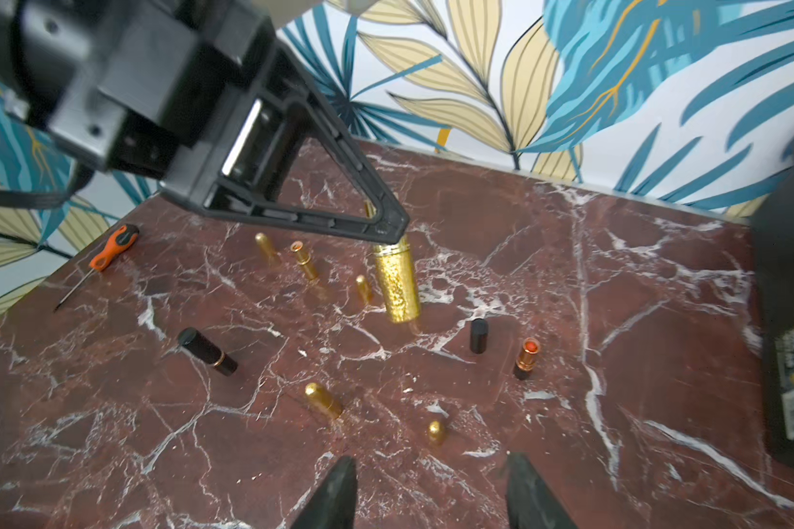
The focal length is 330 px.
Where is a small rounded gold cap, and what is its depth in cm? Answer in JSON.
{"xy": [436, 433], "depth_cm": 31.7}
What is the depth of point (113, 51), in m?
0.088
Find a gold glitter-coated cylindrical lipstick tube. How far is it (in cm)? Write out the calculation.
Position in the image: (400, 280)
Edge pixels: (390, 244), (406, 322)
Size in the image = √((406 − 390)² + (322 − 244)²) = 80 px
Real size ≈ 4.0 cm
Depth = focal length × real size ÷ size in the image = 330 × 4.0 ÷ 80 = 16.5 cm
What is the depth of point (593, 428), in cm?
33.9
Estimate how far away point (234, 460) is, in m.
0.349
